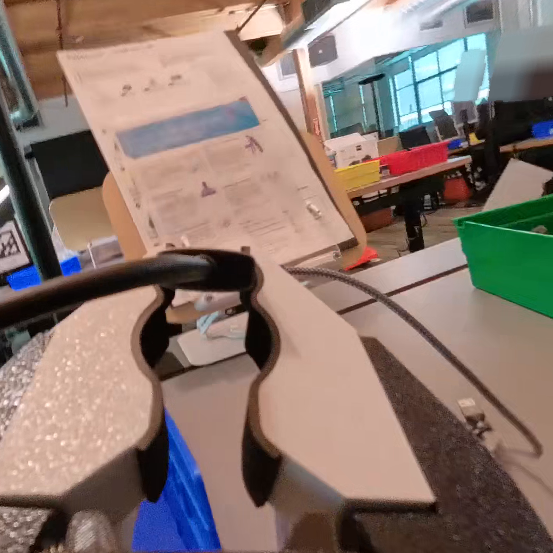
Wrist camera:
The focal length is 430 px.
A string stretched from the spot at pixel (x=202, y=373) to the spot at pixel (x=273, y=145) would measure 35.2 centimetres.
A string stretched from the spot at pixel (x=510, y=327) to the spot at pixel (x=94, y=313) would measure 52.8 centimetres.
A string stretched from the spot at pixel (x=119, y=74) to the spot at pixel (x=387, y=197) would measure 191.5 centimetres.
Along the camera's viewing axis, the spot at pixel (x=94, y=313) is 9.5 centimetres out.
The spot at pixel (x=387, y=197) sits 237.7 centimetres from the camera.
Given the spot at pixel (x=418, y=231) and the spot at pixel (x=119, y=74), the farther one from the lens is the spot at pixel (x=418, y=231).
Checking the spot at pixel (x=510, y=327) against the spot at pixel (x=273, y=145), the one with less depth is the spot at pixel (x=510, y=327).
